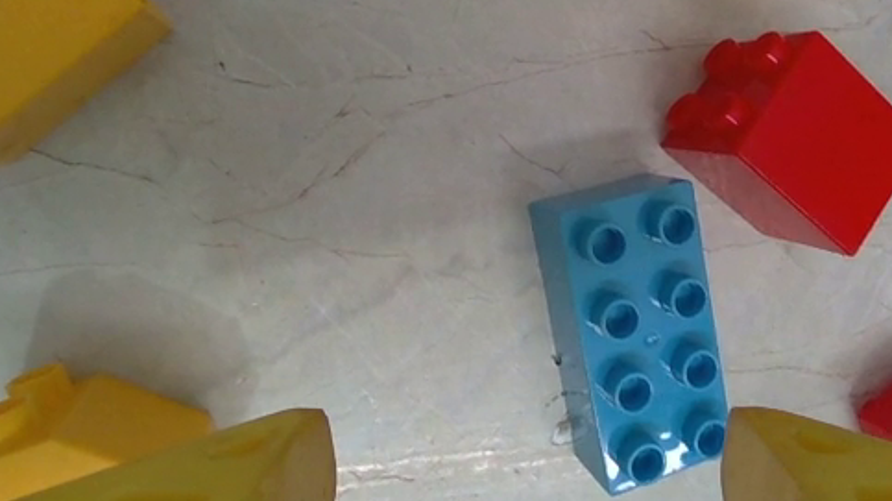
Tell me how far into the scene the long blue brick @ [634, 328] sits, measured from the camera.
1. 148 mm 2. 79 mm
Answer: 1
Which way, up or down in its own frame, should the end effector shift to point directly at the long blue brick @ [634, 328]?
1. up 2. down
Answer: 2
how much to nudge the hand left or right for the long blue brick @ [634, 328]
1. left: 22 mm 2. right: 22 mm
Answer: 2
